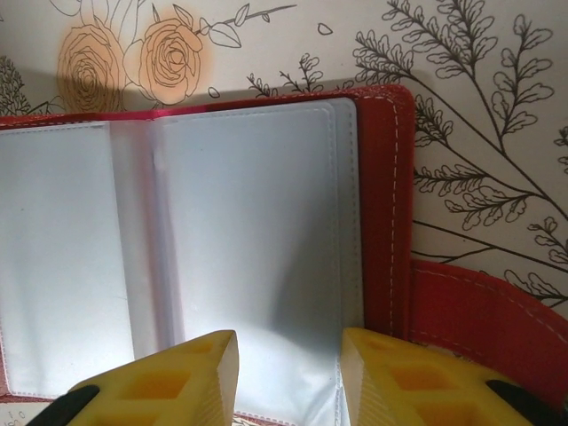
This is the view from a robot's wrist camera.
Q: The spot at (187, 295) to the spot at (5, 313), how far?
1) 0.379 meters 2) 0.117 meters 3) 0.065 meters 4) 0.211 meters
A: 3)
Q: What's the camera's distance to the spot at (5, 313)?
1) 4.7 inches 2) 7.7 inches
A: 1)
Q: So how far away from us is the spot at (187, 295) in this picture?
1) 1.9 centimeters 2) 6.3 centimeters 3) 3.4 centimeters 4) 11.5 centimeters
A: 4)
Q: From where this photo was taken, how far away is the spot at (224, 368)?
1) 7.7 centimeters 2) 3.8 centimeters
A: 1)
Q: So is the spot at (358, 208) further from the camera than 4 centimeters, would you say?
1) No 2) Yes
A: 2)
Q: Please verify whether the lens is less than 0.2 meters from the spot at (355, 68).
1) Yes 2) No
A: 1)
